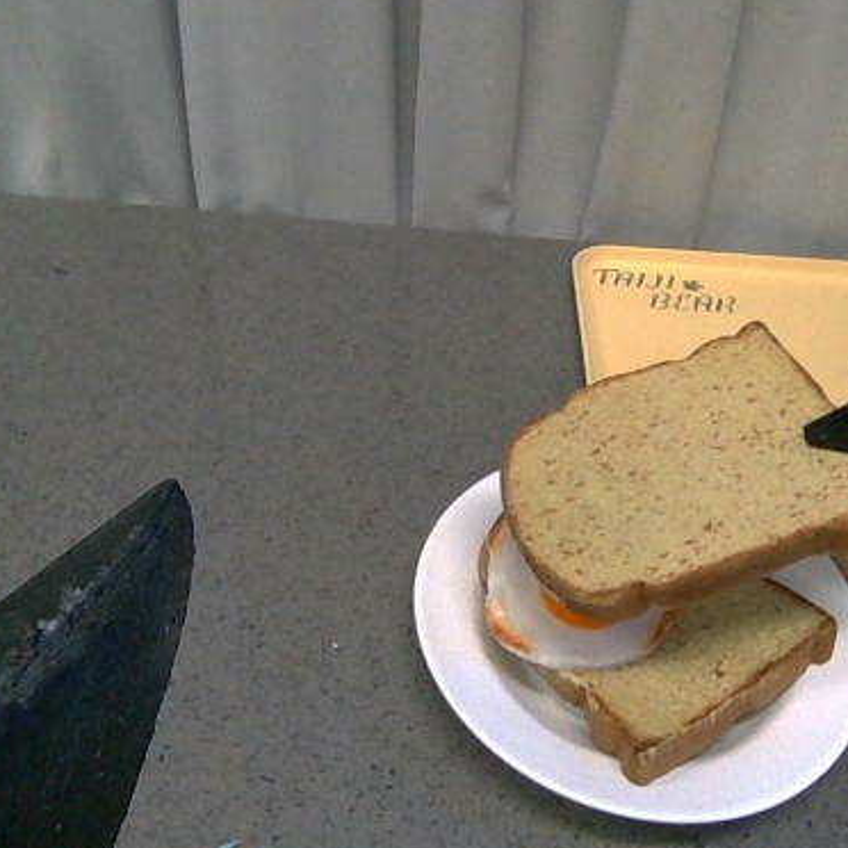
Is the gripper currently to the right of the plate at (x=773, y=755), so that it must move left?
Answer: no
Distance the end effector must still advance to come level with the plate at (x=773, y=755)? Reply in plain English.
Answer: Only counting the approach direction, the plate at (x=773, y=755) is forward of the fingertip plane by 146 millimeters.
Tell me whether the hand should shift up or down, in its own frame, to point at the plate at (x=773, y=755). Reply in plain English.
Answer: For pointing at the plate at (x=773, y=755), the required vertical shift in the gripper's frame is down.
